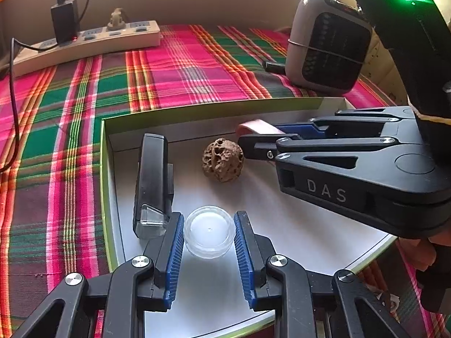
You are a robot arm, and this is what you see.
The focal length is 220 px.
**Question:** If the gripper is at the image centre, which way, left or right, must it move in the image to reach the plaid cloth at x=35, y=226?
**Answer:** Left

**Question:** Which side of centre, right or left, is the only one the part of the plaid cloth at x=35, y=226 is present in?
**Answer:** Left

